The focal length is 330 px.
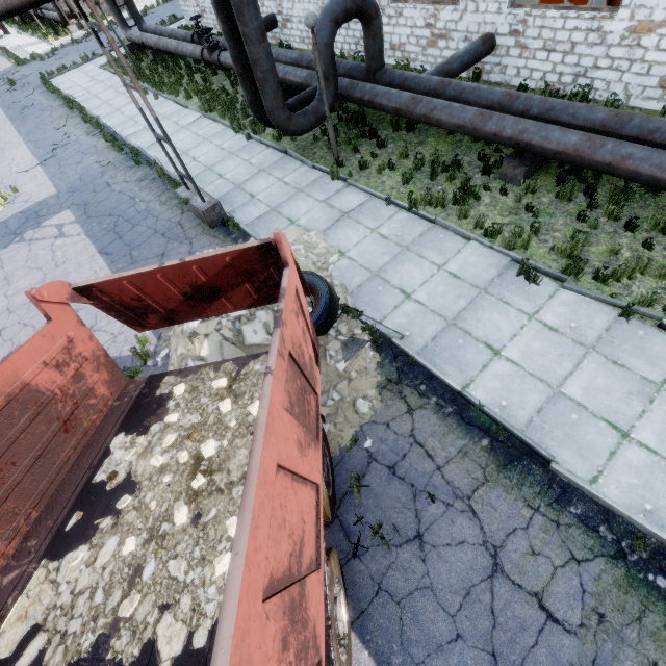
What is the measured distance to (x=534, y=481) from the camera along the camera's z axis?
4.60 metres

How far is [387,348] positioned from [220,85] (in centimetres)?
1661

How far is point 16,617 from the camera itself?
268 cm

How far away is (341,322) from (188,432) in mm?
3627

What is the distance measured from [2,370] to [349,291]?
5.46 meters

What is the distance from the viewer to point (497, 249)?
6.88m

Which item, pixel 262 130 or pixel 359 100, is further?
pixel 262 130

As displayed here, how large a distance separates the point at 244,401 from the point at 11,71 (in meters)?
39.9

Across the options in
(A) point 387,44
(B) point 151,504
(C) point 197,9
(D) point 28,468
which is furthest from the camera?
(C) point 197,9

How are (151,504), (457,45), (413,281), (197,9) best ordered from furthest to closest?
(197,9) → (457,45) → (413,281) → (151,504)

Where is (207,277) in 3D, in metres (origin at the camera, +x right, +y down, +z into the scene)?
(-1.73, -0.77, 4.59)

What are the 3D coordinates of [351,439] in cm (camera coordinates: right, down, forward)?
(27, 161, 502)

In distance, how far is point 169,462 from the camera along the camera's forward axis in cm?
362

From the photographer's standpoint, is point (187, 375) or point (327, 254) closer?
point (187, 375)

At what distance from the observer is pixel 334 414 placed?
5648 millimetres

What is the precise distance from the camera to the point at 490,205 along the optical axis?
7.83 metres

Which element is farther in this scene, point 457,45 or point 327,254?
point 457,45

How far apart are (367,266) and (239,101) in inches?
465

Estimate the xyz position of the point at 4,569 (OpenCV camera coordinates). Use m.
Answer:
(-3.03, 2.18, 3.07)

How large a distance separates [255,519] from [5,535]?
3337 millimetres

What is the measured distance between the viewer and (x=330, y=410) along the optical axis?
5.70 meters

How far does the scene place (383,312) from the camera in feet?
22.0

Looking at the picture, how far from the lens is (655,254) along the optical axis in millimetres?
5809
